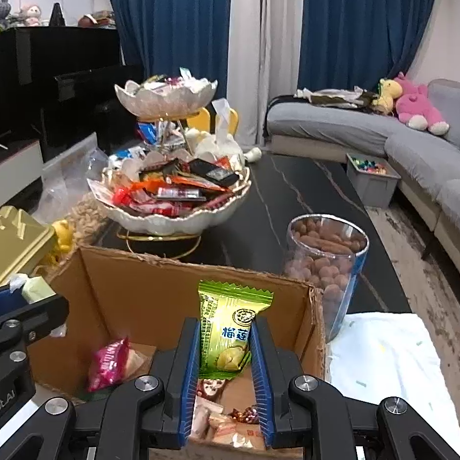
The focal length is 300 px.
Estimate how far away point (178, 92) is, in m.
0.453
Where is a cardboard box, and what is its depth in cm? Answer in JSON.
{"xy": [140, 297], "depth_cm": 29.5}
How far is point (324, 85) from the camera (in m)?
2.178
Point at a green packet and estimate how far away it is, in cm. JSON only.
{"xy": [229, 306], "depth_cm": 12.0}
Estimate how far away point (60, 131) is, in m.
1.540
